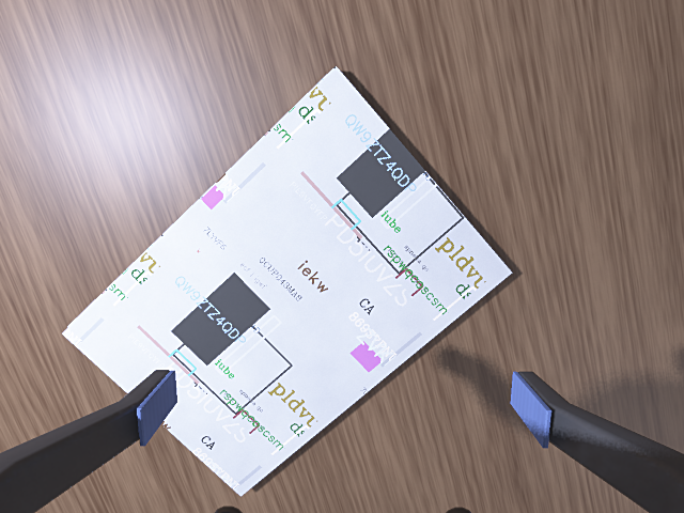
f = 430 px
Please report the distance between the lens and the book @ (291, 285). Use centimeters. 26.8 centimeters or so.
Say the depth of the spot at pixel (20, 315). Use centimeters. 28.5 centimeters, roughly.
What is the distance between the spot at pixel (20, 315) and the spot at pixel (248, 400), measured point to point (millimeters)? I get 160 millimeters.
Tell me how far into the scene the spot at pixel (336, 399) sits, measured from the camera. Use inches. 11.2 inches, roughly.
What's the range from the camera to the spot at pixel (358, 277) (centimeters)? The depth is 26.7 centimeters.
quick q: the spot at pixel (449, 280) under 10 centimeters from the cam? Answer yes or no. no
